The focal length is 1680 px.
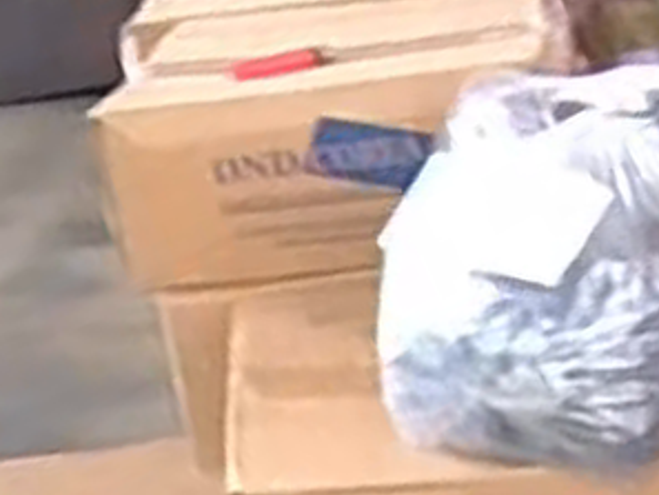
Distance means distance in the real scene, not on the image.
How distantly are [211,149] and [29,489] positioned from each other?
1.295 ft

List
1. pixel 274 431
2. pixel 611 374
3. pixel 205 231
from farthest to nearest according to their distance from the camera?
1. pixel 205 231
2. pixel 274 431
3. pixel 611 374

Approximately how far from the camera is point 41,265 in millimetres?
2363

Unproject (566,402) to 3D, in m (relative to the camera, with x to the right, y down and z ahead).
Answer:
(0.123, 0.080, 0.873)

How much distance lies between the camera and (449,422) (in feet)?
3.043

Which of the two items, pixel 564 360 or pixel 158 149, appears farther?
pixel 158 149

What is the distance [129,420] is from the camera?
78.53 inches

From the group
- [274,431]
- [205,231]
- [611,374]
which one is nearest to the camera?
[611,374]

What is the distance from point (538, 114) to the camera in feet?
3.337

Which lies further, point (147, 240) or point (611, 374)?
point (147, 240)

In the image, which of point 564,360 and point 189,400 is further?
point 189,400

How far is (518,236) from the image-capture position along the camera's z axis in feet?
2.986

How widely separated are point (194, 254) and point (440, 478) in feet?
1.066

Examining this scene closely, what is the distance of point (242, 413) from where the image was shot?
992 millimetres

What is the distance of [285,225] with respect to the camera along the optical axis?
116.0 centimetres

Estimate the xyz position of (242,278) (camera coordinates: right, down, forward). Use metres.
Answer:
(-0.059, 0.021, 1.163)

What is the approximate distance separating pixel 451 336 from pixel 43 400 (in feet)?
4.115

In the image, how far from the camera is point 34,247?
241.4 centimetres

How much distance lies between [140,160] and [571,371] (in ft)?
1.406

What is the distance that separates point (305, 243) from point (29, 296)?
120.0 centimetres

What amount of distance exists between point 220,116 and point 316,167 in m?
0.076

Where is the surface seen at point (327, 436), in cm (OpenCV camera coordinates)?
(-0.1, 10.5, 94.6)

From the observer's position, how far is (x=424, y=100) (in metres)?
1.138
